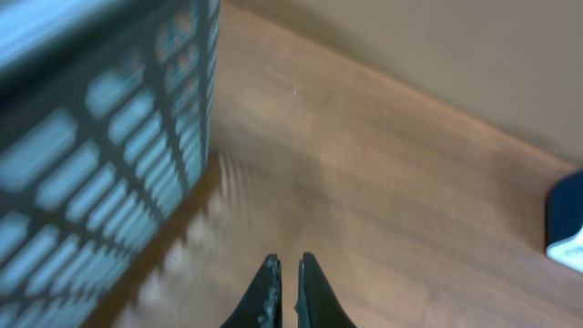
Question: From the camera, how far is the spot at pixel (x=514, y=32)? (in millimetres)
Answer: Roughly 353 mm from the viewpoint.

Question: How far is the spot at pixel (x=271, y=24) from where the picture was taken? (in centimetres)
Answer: Somewhere near 48.9 cm.

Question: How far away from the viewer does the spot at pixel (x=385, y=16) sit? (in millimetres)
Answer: Close to 408 mm.

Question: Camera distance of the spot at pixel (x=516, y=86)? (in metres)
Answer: Maybe 0.404 m.

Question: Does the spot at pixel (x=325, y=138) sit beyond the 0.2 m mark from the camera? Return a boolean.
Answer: true

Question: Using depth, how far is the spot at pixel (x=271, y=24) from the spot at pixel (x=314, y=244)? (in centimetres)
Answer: About 36.3 cm, straight-line.

